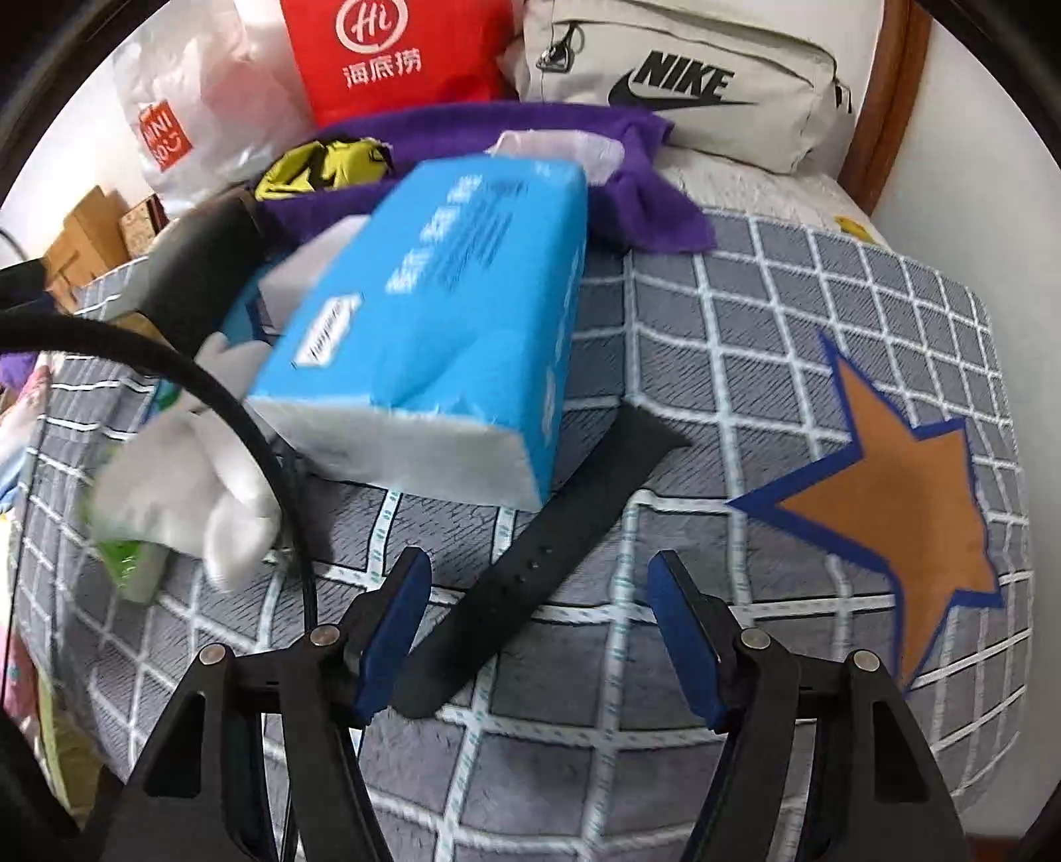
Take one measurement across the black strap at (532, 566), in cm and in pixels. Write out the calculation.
Actual size ≈ 2.0 cm
Endpoints: (510, 546), (556, 588)
Size in the image = √((556 - 510)² + (588 - 546)²) = 62 px
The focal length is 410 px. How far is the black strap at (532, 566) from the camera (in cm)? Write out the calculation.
Distance = focal length × actual size / size in the image = 410 × 2.0 / 62 = 13.2 cm
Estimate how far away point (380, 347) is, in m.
0.099
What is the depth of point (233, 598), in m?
0.121
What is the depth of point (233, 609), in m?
0.119
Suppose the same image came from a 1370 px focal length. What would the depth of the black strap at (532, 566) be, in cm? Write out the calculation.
Distance = focal length × actual size / size in the image = 1370 × 2.0 / 62 = 44.2 cm
